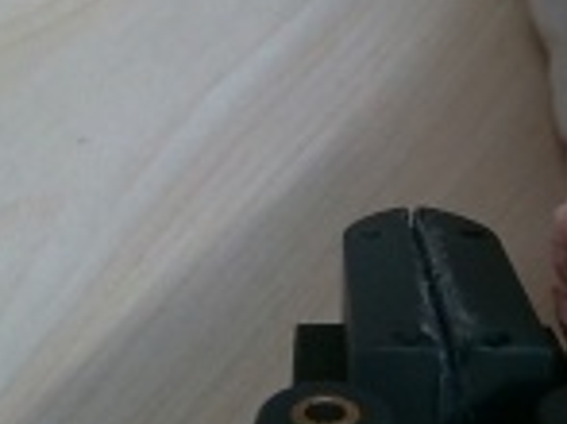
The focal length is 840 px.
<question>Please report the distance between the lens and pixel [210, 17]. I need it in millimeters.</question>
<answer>163 millimeters</answer>
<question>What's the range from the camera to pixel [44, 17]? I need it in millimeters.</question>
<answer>159 millimeters</answer>
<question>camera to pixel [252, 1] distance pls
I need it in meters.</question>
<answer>0.165 meters</answer>
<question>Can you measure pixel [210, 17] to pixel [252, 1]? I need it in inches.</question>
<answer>0.4 inches</answer>
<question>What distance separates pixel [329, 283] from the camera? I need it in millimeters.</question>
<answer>148 millimeters</answer>
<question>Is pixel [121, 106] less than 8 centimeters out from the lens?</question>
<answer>no</answer>
